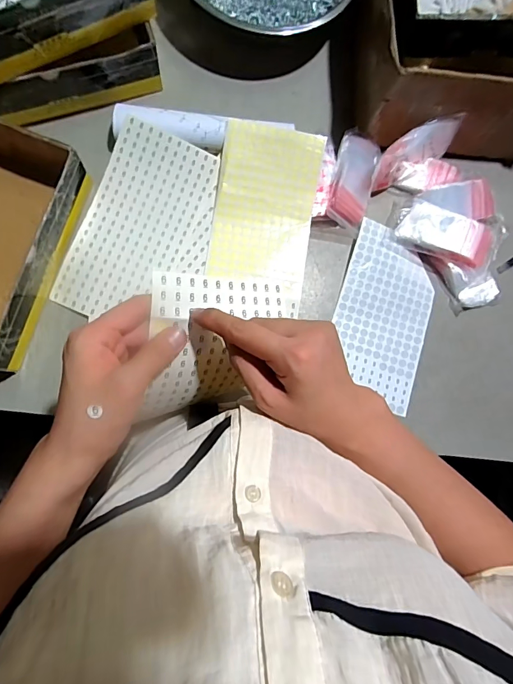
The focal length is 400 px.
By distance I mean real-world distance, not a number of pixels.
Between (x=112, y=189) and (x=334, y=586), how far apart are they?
1.519 ft

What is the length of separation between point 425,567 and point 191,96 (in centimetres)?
56.3

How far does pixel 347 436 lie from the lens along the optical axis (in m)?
0.31

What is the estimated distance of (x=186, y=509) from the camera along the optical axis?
0.26 meters

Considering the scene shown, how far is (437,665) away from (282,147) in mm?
480

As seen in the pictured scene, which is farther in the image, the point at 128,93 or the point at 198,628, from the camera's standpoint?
the point at 128,93

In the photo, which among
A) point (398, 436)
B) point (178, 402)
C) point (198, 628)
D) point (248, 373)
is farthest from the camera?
point (178, 402)

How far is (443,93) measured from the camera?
0.45 meters

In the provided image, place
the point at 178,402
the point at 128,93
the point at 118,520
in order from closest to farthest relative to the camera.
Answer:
1. the point at 118,520
2. the point at 178,402
3. the point at 128,93

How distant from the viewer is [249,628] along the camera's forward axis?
174 mm

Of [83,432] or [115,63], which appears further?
[115,63]

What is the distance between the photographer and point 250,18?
497 millimetres

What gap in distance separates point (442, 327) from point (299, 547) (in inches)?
16.11

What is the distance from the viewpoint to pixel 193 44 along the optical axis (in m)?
0.51

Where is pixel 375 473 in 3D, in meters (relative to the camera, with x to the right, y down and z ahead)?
(0.095, 0.104, 0.323)

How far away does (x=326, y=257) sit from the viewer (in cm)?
51.9

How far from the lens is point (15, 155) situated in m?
0.45

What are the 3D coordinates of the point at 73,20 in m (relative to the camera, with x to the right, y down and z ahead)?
(-0.185, -0.326, 0.383)

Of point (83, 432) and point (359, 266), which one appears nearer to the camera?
point (83, 432)

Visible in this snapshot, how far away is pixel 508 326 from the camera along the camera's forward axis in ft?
1.81

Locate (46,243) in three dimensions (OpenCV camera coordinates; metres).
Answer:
(-0.229, -0.108, 0.422)

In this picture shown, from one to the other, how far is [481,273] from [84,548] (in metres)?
0.52

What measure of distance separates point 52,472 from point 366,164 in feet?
1.58
